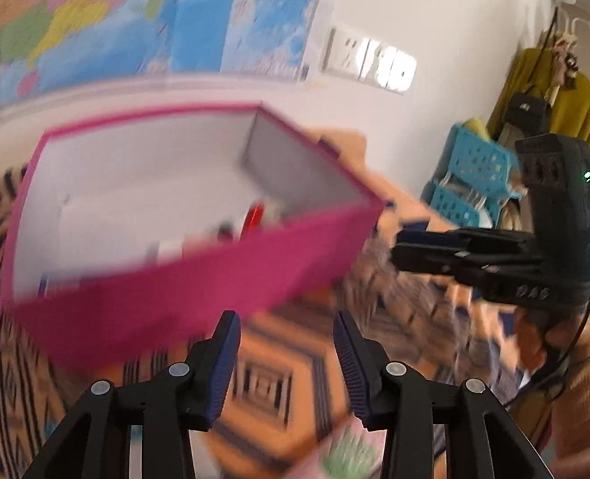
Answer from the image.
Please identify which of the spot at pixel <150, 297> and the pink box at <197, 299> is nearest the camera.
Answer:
the spot at pixel <150, 297>
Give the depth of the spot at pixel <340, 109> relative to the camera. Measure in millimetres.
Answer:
approx. 479 mm
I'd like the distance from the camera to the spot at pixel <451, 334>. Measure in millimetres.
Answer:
approx. 255 mm
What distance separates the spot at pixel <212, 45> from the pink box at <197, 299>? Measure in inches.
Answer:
approx. 13.0 in
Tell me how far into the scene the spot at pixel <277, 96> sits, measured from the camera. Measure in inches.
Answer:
approx. 15.7 in
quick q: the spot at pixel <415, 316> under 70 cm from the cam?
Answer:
yes
